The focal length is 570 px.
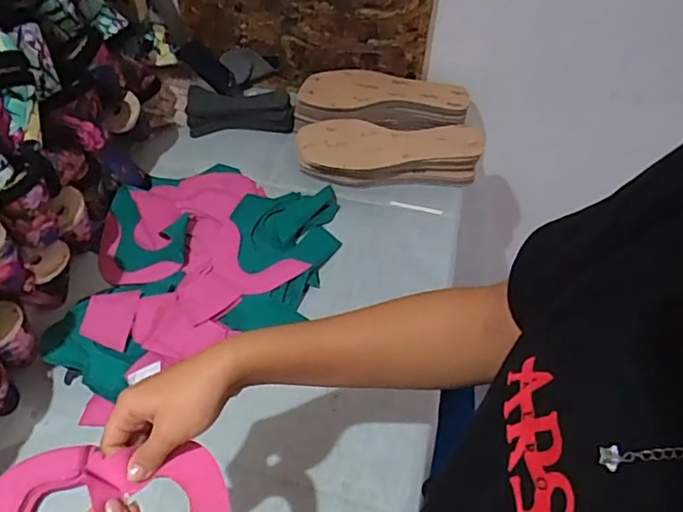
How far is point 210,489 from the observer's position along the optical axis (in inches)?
15.50

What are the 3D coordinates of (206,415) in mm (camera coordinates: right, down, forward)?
(-94, 111, 389)

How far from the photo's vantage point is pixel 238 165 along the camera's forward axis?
82.4 cm

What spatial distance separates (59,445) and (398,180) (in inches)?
20.76

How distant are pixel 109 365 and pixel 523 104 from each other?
672 mm

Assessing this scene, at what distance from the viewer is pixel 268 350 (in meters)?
0.400

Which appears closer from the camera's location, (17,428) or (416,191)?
(17,428)

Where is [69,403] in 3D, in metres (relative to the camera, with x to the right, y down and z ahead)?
(-0.306, 0.166, 0.622)

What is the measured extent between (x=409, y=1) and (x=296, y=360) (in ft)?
1.771

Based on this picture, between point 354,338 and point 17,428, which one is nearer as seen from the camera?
point 354,338

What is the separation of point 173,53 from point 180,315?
40.2 cm

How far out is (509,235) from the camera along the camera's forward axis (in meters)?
1.120

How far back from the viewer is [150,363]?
2.050 ft

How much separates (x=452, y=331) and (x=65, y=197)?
0.510 meters

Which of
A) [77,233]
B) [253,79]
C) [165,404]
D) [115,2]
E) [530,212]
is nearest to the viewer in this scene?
[165,404]

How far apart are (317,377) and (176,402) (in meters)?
0.101

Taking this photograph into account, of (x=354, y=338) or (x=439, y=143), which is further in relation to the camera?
(x=439, y=143)

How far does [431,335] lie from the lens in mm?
406

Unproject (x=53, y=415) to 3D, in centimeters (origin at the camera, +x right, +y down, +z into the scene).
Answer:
(-32.1, 17.8, 61.5)

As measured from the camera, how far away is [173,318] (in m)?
0.654

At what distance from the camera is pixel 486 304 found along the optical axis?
402mm

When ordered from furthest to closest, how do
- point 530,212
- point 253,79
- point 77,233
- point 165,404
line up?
point 530,212, point 253,79, point 77,233, point 165,404

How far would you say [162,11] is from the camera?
2.711 feet
